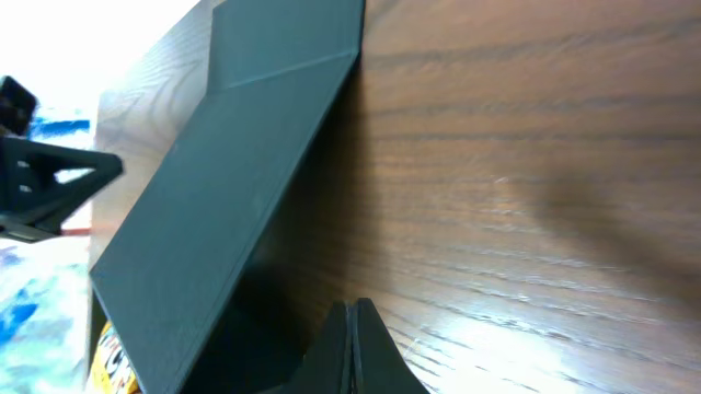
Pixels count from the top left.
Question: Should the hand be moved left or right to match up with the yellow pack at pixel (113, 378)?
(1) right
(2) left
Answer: 2

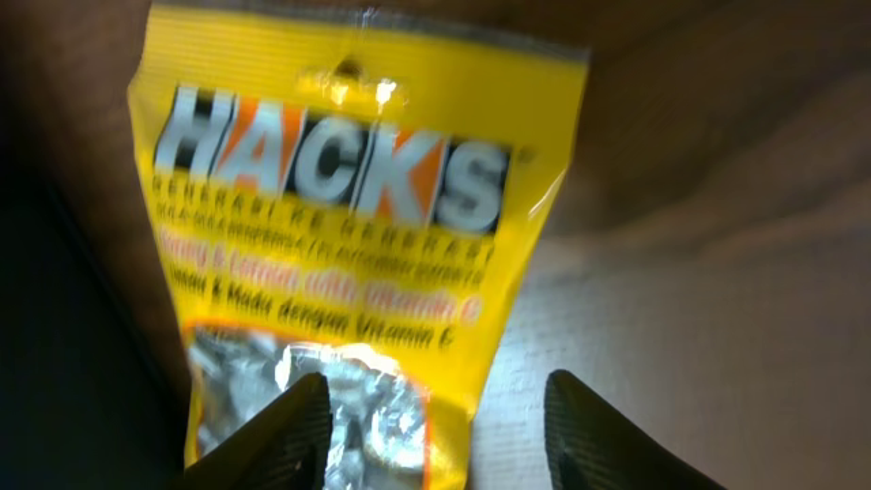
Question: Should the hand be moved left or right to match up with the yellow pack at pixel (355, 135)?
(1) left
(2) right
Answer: 1

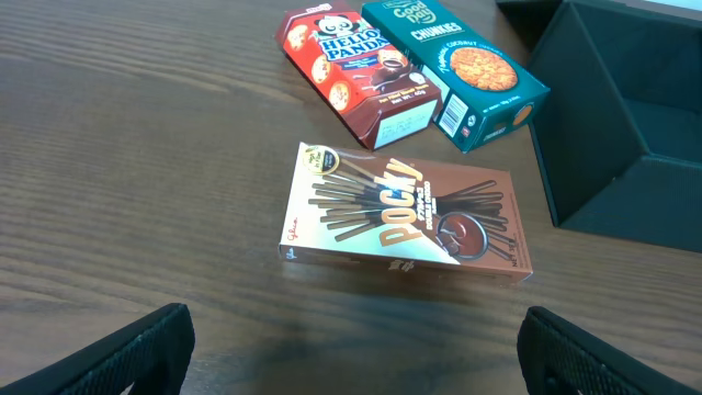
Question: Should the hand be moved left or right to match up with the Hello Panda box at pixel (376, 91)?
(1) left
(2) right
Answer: 2

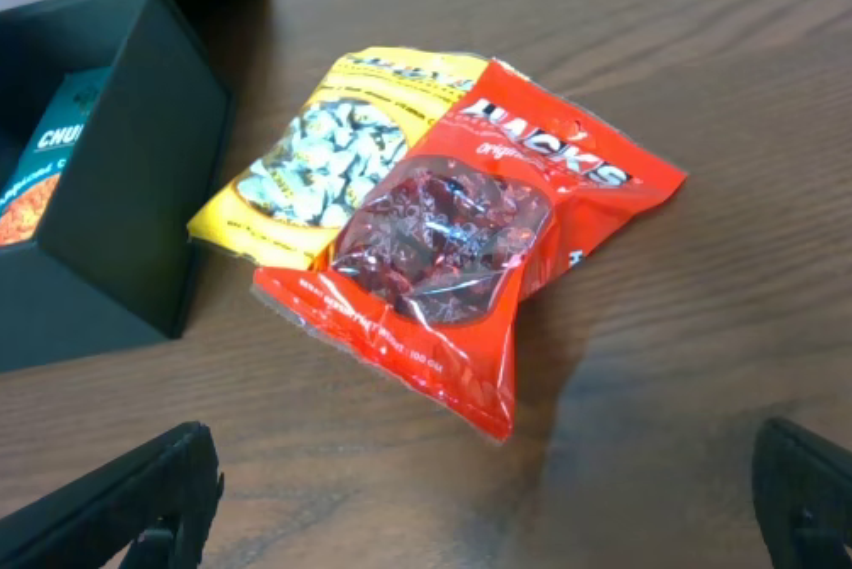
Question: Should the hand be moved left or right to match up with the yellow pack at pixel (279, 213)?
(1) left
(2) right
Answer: 1

